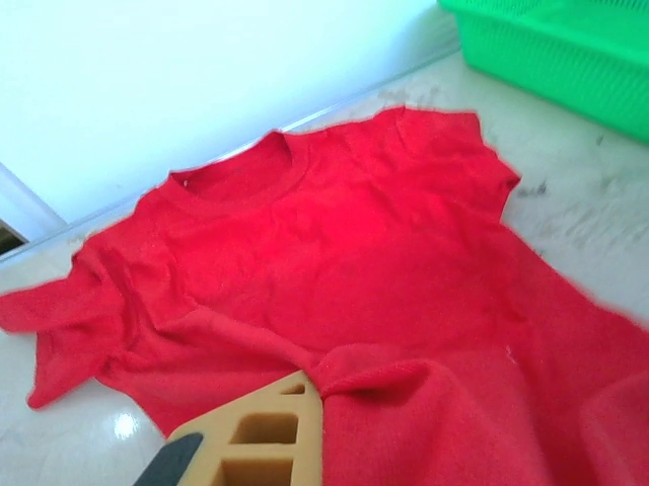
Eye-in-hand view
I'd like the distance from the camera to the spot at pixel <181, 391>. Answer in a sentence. Looking through the camera, the spot at pixel <181, 391> is about 32.5 centimetres away.
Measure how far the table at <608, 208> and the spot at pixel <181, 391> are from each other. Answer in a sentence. The 3D distance between the table at <608, 208> and the spot at pixel <181, 391> comes to 40.8 centimetres.
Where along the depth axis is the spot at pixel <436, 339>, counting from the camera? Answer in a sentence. The image puts the spot at pixel <436, 339> at a depth of 30.7 centimetres.
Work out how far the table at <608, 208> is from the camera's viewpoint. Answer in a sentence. The distance between the lens and the table at <608, 208> is 35.3 centimetres.
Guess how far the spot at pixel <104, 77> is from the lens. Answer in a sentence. In camera coordinates, the spot at pixel <104, 77> has a depth of 50.8 centimetres.
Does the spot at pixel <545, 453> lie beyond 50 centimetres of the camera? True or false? False.
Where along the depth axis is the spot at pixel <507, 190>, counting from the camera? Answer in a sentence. The estimated depth of the spot at pixel <507, 190> from the camera is 36.6 centimetres.
